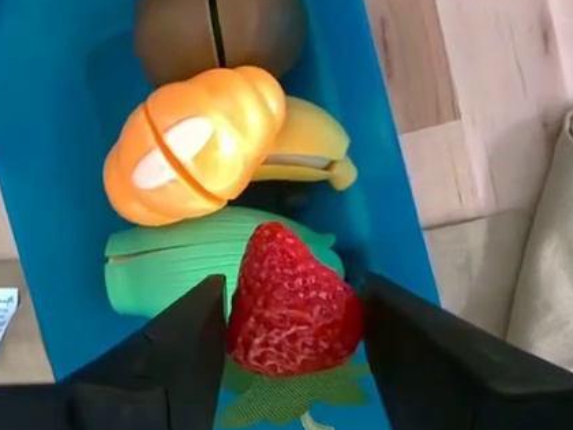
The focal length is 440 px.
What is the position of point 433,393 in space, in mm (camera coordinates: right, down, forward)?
(23, 29, 72)

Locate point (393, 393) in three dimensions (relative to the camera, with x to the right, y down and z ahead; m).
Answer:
(0.021, 0.035, 0.087)

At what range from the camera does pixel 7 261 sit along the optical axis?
207mm

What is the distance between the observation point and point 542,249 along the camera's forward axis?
18.8 cm

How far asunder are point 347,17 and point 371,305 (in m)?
0.096

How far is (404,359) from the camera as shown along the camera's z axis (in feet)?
0.269

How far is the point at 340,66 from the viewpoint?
0.165 m

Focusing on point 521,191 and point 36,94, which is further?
point 521,191

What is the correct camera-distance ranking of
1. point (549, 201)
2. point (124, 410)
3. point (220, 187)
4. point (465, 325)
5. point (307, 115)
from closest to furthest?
point (124, 410), point (465, 325), point (220, 187), point (307, 115), point (549, 201)

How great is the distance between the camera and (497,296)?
0.663 ft

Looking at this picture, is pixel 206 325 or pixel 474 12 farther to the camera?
pixel 474 12

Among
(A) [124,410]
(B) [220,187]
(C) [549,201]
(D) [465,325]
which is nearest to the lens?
(A) [124,410]

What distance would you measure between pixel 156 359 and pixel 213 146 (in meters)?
0.084

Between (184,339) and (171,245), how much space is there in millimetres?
90

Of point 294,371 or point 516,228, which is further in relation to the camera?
point 516,228

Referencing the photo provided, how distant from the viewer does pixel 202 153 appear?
0.135 m

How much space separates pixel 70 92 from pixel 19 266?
0.090 metres

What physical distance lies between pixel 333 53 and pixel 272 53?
0.028 meters

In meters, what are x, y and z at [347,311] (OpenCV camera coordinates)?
(0.013, 0.021, 0.098)

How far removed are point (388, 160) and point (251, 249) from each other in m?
0.059

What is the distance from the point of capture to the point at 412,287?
0.503 ft

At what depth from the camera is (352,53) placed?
0.488 feet

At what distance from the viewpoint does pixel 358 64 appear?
145 mm
